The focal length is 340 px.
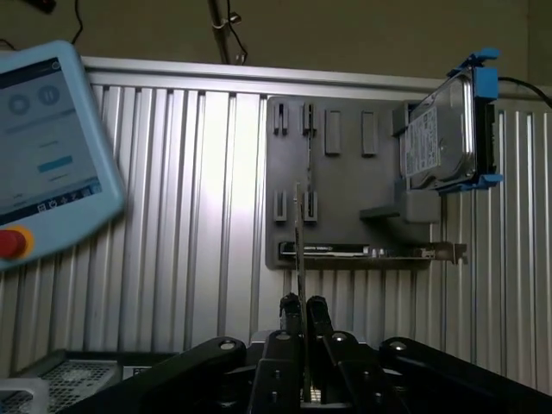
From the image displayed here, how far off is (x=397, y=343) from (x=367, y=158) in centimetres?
34.3

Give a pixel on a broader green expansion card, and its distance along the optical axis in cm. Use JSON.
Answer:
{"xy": [361, 251], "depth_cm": 34.3}

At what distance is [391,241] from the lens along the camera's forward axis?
0.413 metres

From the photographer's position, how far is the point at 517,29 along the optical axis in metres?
1.387

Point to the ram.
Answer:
[300, 241]

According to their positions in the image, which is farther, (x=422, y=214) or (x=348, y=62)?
(x=348, y=62)

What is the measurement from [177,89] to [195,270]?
9.00 inches

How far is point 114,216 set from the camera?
410mm

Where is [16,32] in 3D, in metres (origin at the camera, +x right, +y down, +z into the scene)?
(-0.990, -0.684, 1.287)

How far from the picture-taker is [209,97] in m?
0.429

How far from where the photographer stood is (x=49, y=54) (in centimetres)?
37.6

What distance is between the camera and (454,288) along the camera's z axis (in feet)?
1.400

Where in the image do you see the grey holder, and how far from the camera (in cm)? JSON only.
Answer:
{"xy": [346, 172], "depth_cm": 41.9}

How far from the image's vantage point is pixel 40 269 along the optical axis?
0.399 metres

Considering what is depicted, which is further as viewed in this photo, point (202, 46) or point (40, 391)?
point (202, 46)

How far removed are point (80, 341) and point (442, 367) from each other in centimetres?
42.3

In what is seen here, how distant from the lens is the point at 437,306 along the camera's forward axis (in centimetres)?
42.3

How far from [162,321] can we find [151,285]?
4.5cm

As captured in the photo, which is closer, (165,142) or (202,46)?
(165,142)

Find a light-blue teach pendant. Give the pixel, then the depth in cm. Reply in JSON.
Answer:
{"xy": [47, 146], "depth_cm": 37.7}

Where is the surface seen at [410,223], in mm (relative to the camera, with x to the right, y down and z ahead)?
(112, 11, 281)
